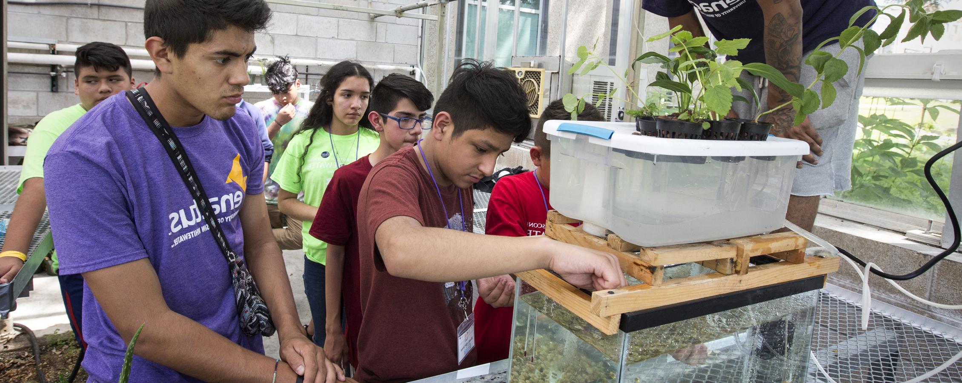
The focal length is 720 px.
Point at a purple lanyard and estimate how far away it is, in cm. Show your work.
Location: (462, 205)
Edge pixels: (419, 140), (464, 297)
Apparent span = √((464 - 419)² + (297 - 140)²) = 163 px
Physical span ≈ 36.3 cm
Depth = focal length × physical span / apparent span = 720 × 36.3 / 163 = 160.3 cm
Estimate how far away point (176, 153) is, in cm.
131.0
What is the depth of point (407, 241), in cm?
113.0
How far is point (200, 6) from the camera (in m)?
1.263
